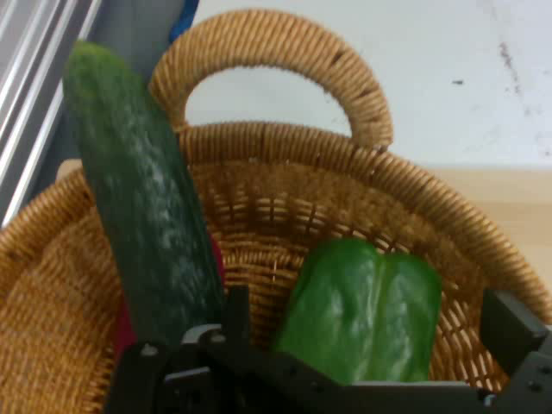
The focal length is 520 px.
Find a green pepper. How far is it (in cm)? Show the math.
Location: (360, 319)
Endpoints: (291, 293), (434, 336)
Apparent span = sqrt((434 - 291)**2 + (336 - 293)**2) = 149 px
Physical span ~ 6.1 cm
Distance = focal length * physical span / apparent span = 520 * 6.1 / 149 = 21.3 cm
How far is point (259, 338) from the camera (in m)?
0.273
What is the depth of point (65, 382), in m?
0.269
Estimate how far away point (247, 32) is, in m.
0.196
